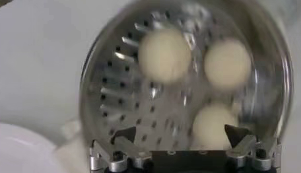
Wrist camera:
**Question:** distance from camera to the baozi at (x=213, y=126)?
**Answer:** Maybe 31.7 centimetres.

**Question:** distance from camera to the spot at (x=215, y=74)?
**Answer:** Maybe 32.5 centimetres.

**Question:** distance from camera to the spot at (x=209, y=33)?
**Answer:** Maybe 33.3 centimetres.

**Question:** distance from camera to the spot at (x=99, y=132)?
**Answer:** Maybe 30.0 centimetres.

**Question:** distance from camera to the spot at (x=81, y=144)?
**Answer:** Maybe 25.8 centimetres.

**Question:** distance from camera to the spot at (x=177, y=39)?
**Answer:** Maybe 28.4 centimetres.

